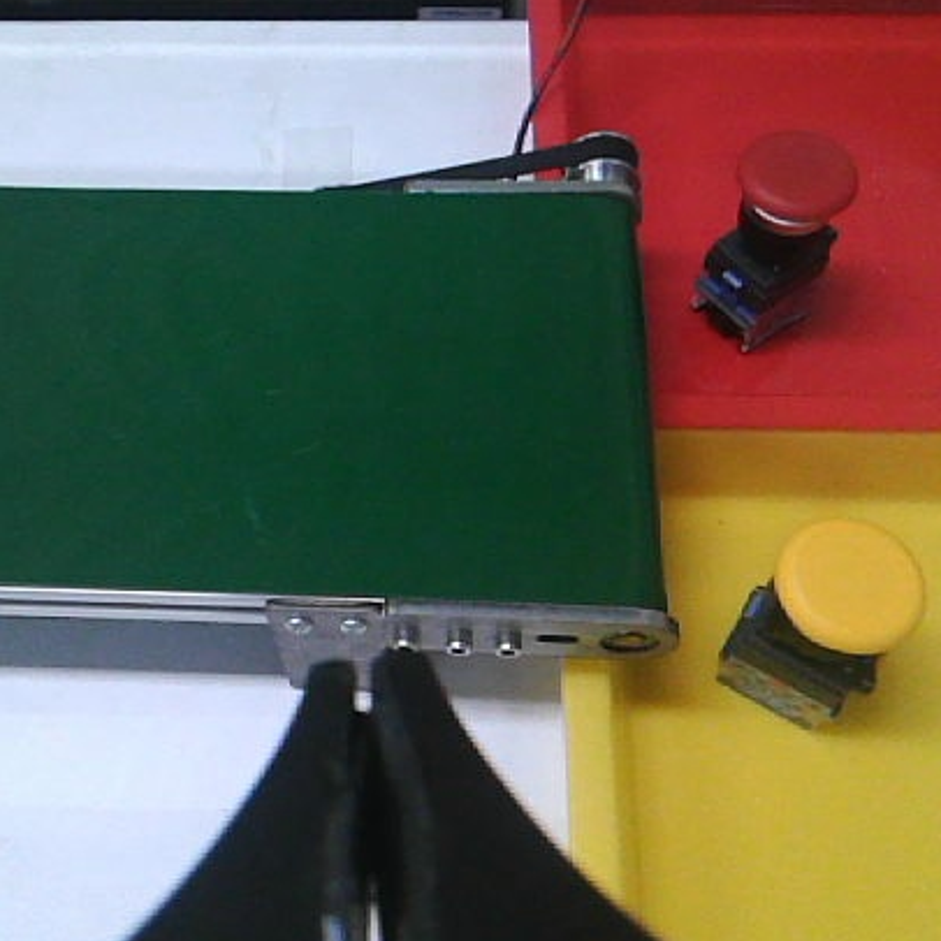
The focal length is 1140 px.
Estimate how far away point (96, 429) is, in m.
0.348
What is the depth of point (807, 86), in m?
0.497
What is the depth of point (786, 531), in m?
0.394
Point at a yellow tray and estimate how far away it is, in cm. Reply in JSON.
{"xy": [888, 863], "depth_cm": 33.8}
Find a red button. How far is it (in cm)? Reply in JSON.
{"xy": [796, 174], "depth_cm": 37.1}
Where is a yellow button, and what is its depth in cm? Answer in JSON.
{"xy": [847, 580], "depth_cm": 30.2}
